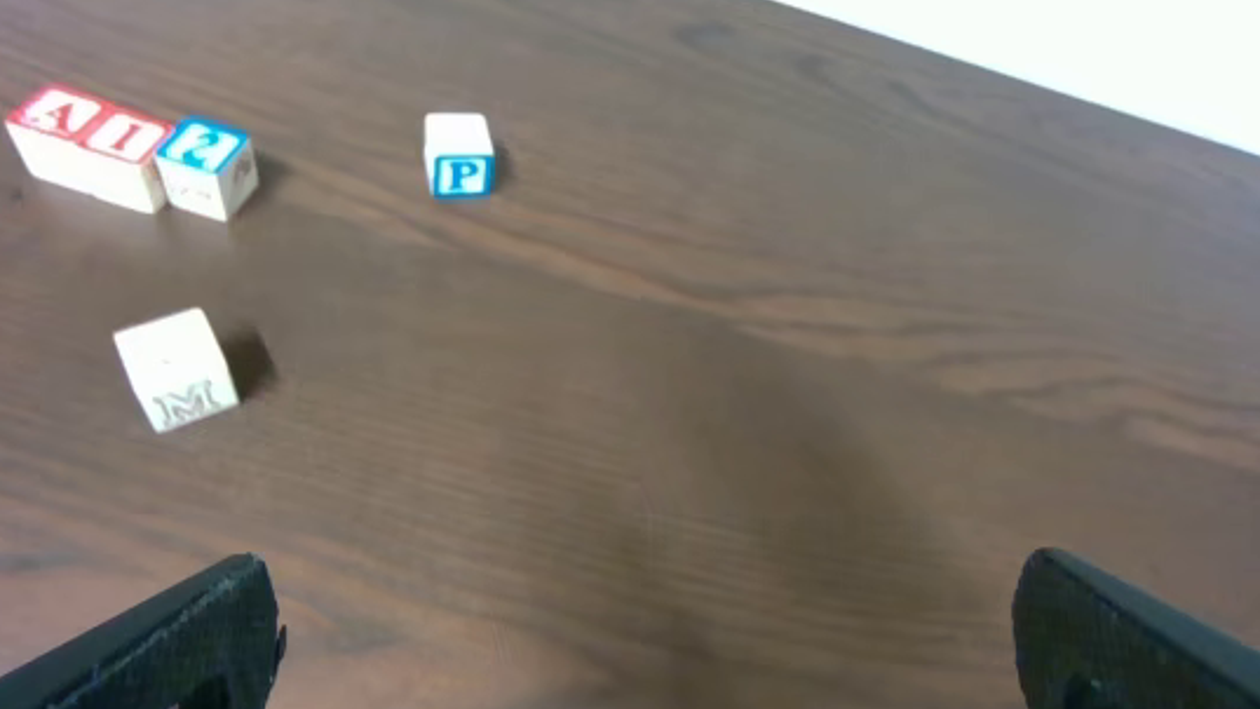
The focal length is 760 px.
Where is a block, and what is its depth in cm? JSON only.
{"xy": [174, 360], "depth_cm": 28.0}
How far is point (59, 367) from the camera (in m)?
0.297
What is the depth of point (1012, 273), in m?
0.472
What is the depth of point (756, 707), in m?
0.282
